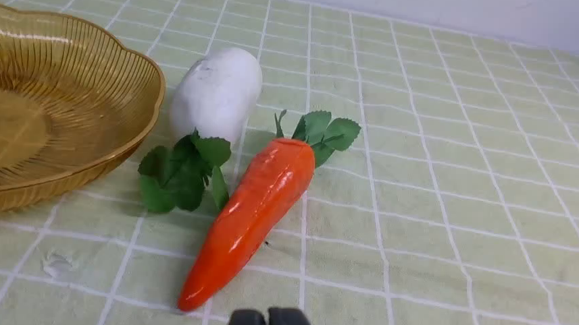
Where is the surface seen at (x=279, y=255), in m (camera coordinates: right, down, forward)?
(-0.006, 0.053, 0.350)

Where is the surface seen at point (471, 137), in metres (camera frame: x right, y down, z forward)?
(0.152, -0.020, 0.529)

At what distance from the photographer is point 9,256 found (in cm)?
30.5

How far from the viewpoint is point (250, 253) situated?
1.079 feet

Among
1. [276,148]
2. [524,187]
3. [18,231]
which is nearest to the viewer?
[18,231]

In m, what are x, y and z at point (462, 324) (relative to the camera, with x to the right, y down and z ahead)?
(0.093, 0.088, 0.333)

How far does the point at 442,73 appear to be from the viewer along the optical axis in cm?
63.8

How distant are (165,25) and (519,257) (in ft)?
1.28

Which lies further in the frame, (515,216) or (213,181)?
(515,216)

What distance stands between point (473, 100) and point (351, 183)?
22.4 cm

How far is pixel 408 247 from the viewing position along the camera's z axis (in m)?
0.38

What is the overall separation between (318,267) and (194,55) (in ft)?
0.93

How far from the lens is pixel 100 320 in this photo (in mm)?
284

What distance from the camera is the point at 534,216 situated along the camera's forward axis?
0.44m

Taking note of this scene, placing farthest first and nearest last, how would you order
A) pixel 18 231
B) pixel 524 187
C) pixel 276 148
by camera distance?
pixel 524 187, pixel 276 148, pixel 18 231

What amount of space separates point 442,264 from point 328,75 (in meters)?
0.26

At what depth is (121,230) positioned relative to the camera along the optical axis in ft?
1.11

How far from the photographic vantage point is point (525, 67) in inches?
27.80

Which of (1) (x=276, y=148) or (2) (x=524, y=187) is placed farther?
(2) (x=524, y=187)

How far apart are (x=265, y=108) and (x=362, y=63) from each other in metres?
0.16

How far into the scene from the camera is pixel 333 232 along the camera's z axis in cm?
37.8

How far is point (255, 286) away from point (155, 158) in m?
0.11

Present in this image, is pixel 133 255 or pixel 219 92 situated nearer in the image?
pixel 133 255
